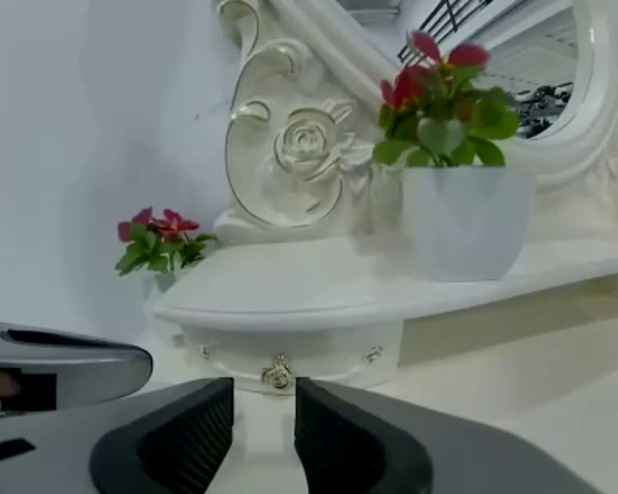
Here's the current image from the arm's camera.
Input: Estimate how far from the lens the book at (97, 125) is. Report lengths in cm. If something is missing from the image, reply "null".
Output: null
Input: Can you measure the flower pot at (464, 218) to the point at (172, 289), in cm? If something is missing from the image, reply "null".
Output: 20.0
